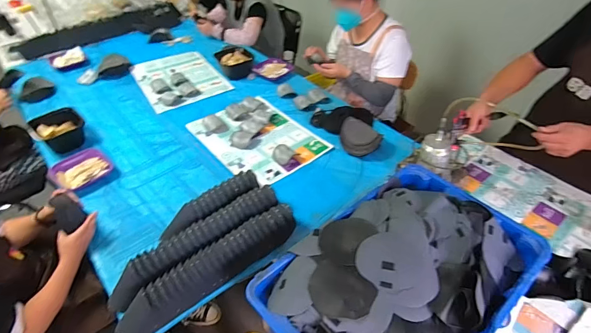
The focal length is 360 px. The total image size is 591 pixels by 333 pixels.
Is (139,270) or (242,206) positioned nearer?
(139,270)

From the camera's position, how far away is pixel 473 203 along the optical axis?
100.9 cm

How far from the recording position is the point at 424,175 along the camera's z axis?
109.6 cm

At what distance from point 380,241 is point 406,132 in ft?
4.407

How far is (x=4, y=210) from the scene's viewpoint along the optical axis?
1670 millimetres

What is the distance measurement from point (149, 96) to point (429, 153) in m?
1.310

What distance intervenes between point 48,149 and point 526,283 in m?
1.670

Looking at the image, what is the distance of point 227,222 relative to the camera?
1.057m

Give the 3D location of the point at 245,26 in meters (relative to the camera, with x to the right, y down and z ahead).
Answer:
(-0.306, -0.856, 2.185)

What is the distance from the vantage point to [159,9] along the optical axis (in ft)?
7.845

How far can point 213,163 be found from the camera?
4.537 ft

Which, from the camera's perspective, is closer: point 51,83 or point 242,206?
point 242,206

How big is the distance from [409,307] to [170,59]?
183.2 cm

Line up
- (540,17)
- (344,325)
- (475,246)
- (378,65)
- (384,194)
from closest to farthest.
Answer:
(344,325) → (475,246) → (384,194) → (378,65) → (540,17)

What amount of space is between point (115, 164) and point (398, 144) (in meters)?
1.105

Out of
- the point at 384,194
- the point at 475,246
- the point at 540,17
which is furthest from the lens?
the point at 540,17

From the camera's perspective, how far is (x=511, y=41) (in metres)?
2.268

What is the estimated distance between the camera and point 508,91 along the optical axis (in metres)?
1.300

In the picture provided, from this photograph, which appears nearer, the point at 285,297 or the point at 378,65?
the point at 285,297

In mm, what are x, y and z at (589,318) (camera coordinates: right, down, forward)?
(756, 390, 919)

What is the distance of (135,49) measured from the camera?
6.812ft

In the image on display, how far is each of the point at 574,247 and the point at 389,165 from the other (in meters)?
0.612

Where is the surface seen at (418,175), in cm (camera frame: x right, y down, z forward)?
(37.5, 2.6, 109.2)
